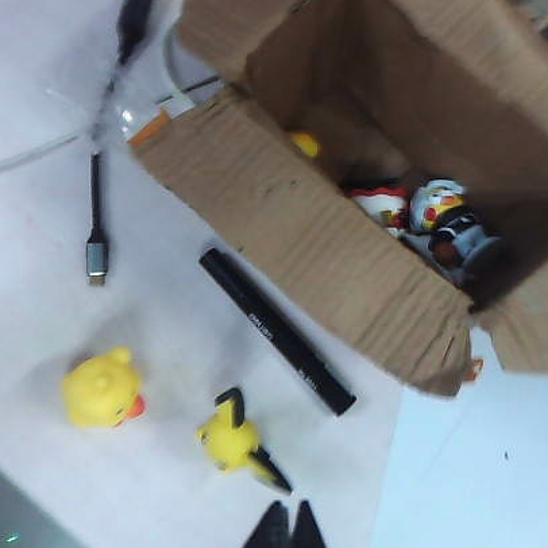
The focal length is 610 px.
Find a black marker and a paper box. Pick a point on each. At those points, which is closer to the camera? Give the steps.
Black marker: pixel (276, 328), depth: about 40.1 cm
Paper box: pixel (317, 253), depth: about 31.2 cm
Comparison: 31.2 < 40.1
Closer to the camera: paper box
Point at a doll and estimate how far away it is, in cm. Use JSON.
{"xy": [452, 235], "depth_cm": 39.7}
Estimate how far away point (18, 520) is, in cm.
94.2
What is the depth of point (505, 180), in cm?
38.6
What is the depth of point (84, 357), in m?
0.37
